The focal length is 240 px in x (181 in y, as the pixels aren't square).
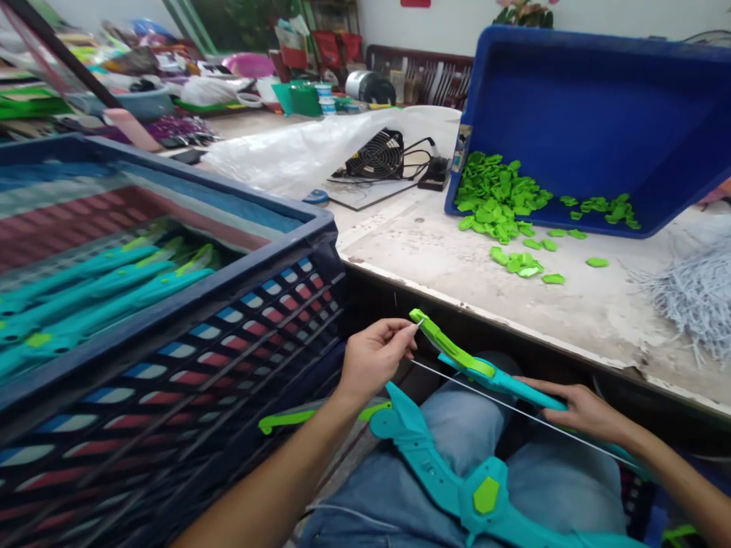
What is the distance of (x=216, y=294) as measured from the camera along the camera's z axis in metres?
0.287

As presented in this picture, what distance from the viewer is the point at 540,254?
1.363ft

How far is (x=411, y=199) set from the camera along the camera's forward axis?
598 mm

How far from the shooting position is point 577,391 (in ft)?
0.844

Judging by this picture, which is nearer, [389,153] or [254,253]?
[254,253]

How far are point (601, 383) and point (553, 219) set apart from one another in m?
0.538

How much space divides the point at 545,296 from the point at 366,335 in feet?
1.014

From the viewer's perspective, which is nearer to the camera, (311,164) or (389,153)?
(311,164)

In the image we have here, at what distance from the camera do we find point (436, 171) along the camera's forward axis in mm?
633

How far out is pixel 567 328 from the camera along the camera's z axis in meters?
0.304

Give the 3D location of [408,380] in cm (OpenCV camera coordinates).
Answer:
(16.9, 53.9, 91.5)

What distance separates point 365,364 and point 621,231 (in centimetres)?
64.4

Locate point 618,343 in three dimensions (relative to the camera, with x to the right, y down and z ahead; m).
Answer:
(0.365, 0.136, 0.272)

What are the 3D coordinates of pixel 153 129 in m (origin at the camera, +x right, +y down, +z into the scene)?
(-0.617, -0.581, 0.933)

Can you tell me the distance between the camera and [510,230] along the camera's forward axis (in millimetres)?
454

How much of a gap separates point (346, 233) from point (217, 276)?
28.4 centimetres

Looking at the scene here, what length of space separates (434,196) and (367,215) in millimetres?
193

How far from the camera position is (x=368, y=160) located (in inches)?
24.88

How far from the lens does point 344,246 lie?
49.4cm

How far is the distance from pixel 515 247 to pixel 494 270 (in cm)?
10.3

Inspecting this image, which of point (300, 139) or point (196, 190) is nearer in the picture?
point (196, 190)
